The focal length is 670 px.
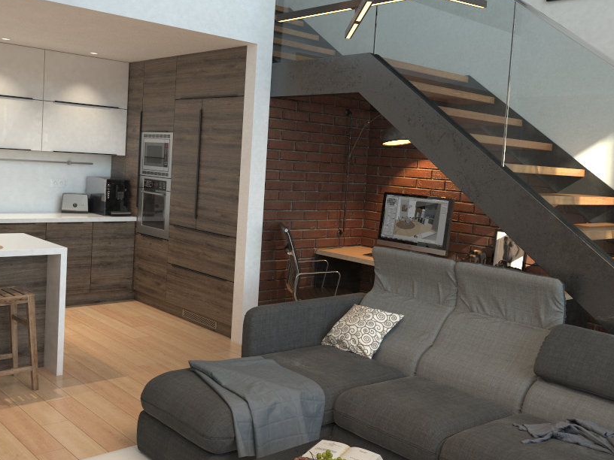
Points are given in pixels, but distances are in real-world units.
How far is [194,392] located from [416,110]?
7.42 feet

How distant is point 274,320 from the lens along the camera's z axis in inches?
153

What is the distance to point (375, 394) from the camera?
10.6 ft

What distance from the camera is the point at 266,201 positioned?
5430 mm

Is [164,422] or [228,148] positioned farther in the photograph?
[228,148]

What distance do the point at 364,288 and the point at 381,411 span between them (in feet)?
10.4

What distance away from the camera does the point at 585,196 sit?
139 inches

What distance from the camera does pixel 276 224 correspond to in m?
5.52

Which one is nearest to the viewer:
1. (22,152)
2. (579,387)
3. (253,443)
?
(253,443)

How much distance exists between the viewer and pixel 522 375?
3390mm

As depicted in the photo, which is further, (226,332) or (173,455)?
(226,332)

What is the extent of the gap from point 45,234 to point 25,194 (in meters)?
0.67

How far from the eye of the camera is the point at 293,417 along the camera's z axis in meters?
3.07

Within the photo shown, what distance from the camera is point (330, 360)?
374 centimetres

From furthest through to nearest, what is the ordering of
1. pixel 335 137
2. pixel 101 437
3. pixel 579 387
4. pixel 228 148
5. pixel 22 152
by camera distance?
pixel 22 152
pixel 335 137
pixel 228 148
pixel 101 437
pixel 579 387

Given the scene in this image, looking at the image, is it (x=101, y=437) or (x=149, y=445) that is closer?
(x=149, y=445)

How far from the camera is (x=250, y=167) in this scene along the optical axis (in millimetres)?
5270

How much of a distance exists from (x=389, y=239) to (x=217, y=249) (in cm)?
147

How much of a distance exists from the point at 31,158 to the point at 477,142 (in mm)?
4452

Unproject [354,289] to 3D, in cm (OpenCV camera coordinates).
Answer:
(44, 55, 623)

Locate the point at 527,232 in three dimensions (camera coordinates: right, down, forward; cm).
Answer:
(122, 1, 372)

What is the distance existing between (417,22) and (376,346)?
208 cm

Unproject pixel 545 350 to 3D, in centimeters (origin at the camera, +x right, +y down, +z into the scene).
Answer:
(116, 59, 331)
